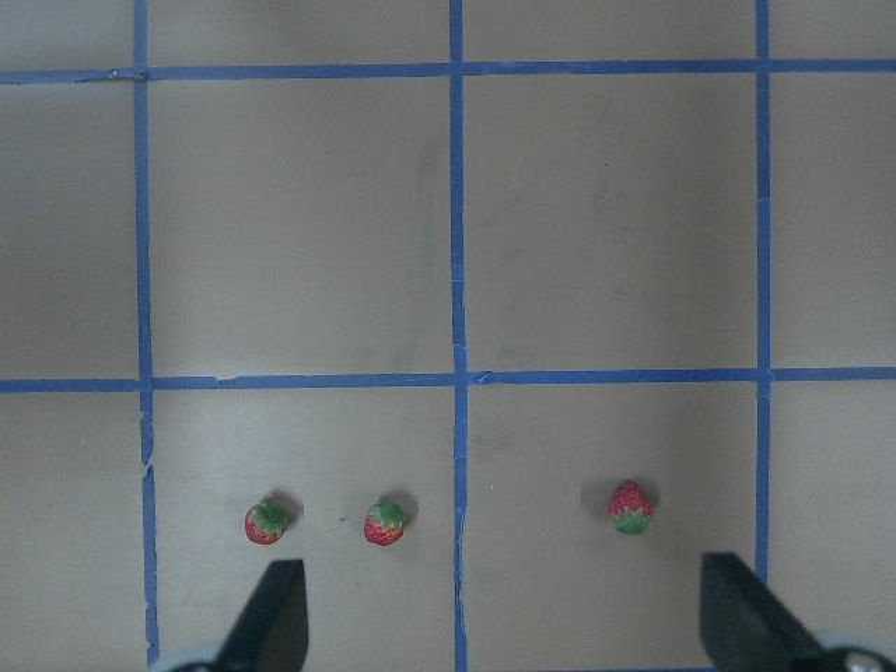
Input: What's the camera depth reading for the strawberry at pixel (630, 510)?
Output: 0.484 m
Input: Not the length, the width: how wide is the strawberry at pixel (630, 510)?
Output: 0.032 m
